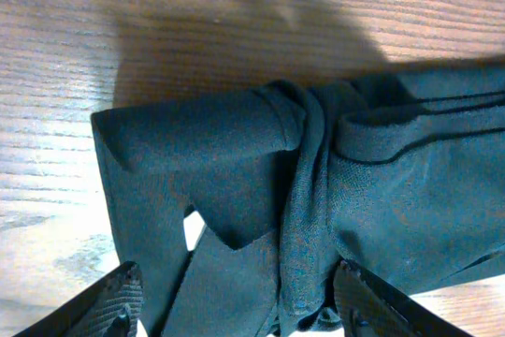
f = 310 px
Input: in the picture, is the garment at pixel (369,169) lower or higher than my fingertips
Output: higher
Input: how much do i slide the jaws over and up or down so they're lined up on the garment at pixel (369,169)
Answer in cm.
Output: right by 5.9cm, then up by 1.2cm
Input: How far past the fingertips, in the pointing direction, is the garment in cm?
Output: 5.1cm
